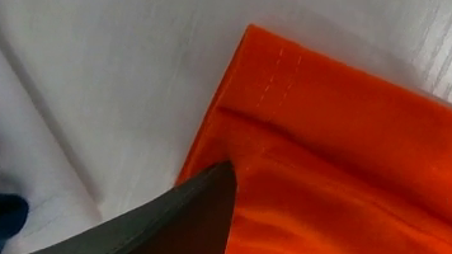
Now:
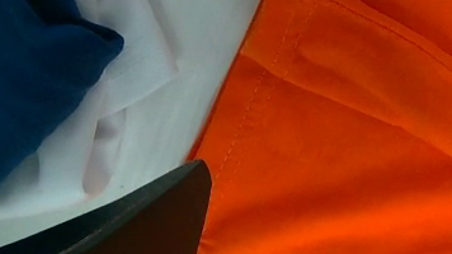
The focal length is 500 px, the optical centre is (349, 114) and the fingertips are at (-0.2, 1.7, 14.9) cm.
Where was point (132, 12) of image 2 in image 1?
[39, 167]
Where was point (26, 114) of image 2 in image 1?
out of view
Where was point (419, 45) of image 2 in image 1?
[374, 200]
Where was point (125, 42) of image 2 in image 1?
[30, 207]
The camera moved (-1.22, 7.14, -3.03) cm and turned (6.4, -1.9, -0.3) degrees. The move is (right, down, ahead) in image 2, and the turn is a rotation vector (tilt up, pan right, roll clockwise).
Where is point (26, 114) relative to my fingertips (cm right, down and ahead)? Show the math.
In image 1: out of view, so can't triangulate
Depth by eye ≈ 14.9 cm
Right of the camera ≈ -9.8 cm
Down from the camera ≈ 0.0 cm
Offset = (right, down, depth) − fingertips = (-9.8, 0.0, 14.9) − (-0.2, 1.7, 14.9) = (-9.6, -1.7, 0.0) cm
Between the fingers? no
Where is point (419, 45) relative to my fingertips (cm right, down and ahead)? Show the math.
In image 1: (374, 200)
Lens distortion: small
With the camera's turn undone = (374, 200) rotated by (-6.4, 1.9, 0.3) degrees = (391, 259)
Shift in y = 259 − 45 = 214 px
Pixels from centre = 259 − 114 = 145 px
Depth = (focal length × move down − pixels from centre × move ahead) ÷ shift = (500 × 7.14 − 145 × (-3.03)) ÷ 214 = (3570 − (-439.35)) ÷ 214 = 4009.35 ÷ 214 = 18.7 cm
Right of the camera = (x − centre x) × depth ÷ focal length = (419 − 349) × 18.7 ÷ 500 = 2.6 cm
Down from the camera = (y − centre y) × depth ÷ focal length = (45 − 114) × 18.7 ÷ 500 = -2.6 cm
Offset = (right, down, depth) − fingertips = (2.6, -2.6, 18.7) − (-0.2, 1.7, 14.9) = (2.8, -4.3, 3.8) cm
Between the fingers? no
